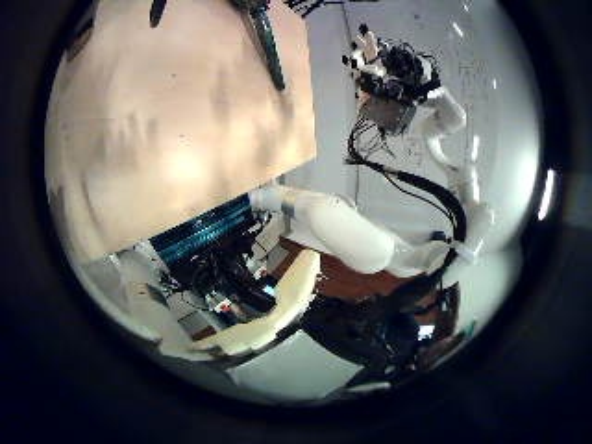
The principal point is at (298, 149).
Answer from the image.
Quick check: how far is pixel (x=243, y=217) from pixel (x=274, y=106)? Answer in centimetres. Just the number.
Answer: 38.4
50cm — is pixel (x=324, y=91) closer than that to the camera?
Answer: No.
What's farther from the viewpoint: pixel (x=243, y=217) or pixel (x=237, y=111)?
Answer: pixel (x=243, y=217)
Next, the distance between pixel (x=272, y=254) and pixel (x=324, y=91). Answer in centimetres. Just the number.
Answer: 176.4
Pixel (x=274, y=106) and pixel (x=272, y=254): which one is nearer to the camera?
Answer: pixel (x=274, y=106)
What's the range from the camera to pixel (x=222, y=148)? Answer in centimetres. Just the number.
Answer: 31.5
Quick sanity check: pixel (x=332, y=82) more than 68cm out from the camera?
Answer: Yes.
